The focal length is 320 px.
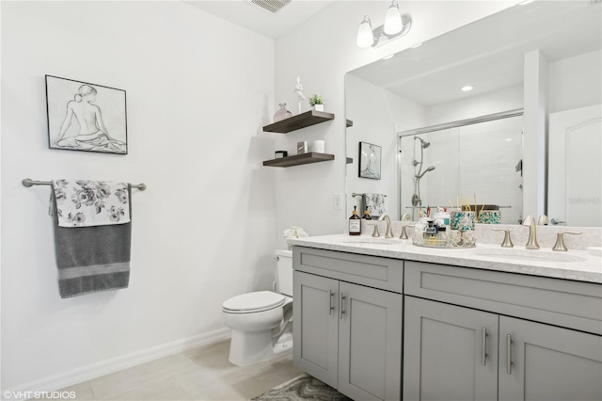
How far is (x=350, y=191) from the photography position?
2365mm

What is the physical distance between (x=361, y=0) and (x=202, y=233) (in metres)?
2.07

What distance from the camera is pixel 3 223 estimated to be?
1.79 m

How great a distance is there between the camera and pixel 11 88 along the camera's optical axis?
5.98ft

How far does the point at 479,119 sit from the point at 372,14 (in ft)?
3.45

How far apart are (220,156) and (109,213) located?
0.94 m

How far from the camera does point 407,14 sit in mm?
2016

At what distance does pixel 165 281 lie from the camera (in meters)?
2.38

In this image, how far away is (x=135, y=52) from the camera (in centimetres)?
226

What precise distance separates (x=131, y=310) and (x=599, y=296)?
95.9 inches

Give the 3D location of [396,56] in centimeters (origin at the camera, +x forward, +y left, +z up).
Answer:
(208, -61, 92)

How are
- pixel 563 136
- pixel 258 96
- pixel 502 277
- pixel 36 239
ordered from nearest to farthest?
pixel 502 277 → pixel 563 136 → pixel 36 239 → pixel 258 96

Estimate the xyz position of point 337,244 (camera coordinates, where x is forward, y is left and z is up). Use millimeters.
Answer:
(1691, -189, -228)

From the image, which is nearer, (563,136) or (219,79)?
(563,136)

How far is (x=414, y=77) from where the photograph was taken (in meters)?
2.02

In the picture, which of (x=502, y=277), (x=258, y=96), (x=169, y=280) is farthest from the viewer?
(x=258, y=96)

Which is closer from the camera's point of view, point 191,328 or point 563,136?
point 563,136

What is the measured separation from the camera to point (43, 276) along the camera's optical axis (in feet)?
6.25

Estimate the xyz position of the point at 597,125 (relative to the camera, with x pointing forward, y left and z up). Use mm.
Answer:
(1378, -1259, 317)

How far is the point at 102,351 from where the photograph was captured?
2.09 m

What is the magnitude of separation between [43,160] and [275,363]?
192 centimetres

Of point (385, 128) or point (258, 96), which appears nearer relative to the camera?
point (385, 128)

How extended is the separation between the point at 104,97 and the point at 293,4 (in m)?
1.52
